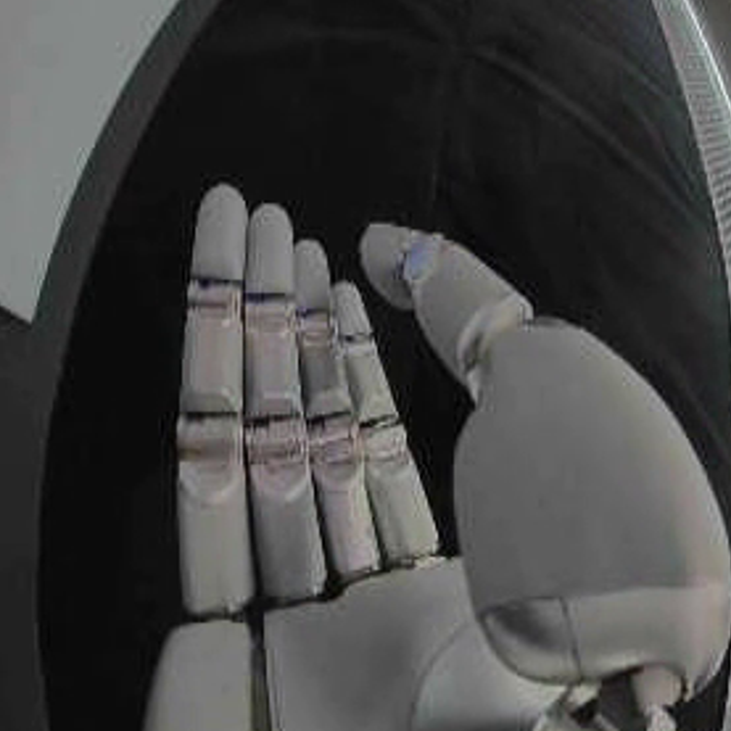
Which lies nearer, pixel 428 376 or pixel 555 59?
pixel 428 376

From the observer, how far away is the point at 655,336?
0.694 meters

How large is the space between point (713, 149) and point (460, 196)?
48.81 inches

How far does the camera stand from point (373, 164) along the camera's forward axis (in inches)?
24.42

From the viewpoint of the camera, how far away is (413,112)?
656mm

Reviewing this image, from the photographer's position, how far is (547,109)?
0.735 meters

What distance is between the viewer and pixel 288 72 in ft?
2.022

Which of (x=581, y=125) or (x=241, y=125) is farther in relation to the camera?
(x=581, y=125)

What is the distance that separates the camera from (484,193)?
25.94 inches

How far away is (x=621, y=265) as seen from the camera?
2.308 ft

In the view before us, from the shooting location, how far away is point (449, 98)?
2.228 ft

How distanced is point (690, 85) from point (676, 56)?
174 mm

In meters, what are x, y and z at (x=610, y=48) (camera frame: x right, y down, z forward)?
(0.817, -0.921, 0.862)

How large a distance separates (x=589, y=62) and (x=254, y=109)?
39.70 inches

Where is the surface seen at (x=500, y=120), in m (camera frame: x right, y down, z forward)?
(0.289, -0.454, 0.698)

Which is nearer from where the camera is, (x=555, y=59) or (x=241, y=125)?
(x=241, y=125)

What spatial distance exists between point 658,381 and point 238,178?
0.972 m

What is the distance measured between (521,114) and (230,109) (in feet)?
2.097

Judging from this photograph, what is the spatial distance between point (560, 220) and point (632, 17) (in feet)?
3.983

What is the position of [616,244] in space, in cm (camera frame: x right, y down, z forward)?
(60.7, -24.5, 71.0)

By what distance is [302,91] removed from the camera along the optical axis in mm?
615
